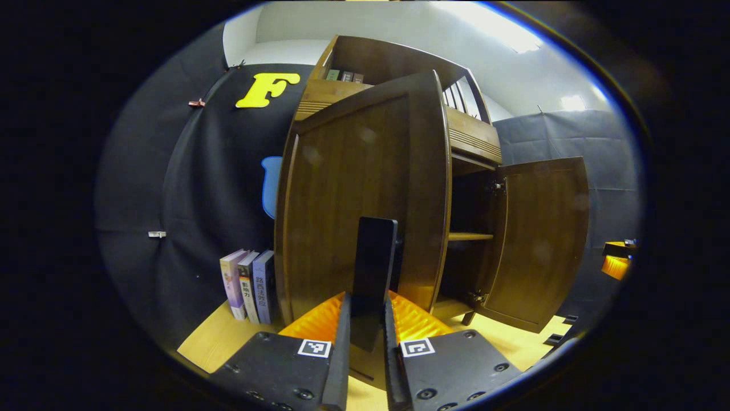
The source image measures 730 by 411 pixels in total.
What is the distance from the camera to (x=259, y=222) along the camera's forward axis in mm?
696

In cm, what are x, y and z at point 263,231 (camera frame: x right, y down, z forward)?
(-43.5, 11.6, 70.2)

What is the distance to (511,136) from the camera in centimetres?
91.3

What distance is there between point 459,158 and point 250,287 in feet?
2.285

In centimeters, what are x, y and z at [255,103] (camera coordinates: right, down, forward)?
(-53.7, -59.1, 64.5)

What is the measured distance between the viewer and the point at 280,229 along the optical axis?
12.12 inches

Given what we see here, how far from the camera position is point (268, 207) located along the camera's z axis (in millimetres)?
710

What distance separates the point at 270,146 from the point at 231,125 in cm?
26.2

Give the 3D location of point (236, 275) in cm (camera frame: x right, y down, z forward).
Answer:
(-37.5, 22.7, 41.2)

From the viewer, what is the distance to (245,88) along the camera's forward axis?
0.613 m

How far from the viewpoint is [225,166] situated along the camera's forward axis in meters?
0.617

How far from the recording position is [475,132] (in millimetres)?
407

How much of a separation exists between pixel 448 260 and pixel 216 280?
40.68 inches

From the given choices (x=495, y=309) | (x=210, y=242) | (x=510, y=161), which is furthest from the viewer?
(x=510, y=161)

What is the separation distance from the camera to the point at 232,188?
638mm

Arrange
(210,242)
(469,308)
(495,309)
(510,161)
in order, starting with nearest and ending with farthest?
(495,309)
(469,308)
(210,242)
(510,161)

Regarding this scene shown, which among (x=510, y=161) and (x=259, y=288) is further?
(x=510, y=161)

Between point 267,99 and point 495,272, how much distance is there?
1230mm

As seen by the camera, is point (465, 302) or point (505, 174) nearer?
point (505, 174)

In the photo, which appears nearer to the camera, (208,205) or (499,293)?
(499,293)

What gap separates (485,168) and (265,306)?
0.809 metres

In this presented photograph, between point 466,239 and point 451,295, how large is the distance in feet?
1.075

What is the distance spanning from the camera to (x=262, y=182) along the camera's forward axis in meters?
0.693
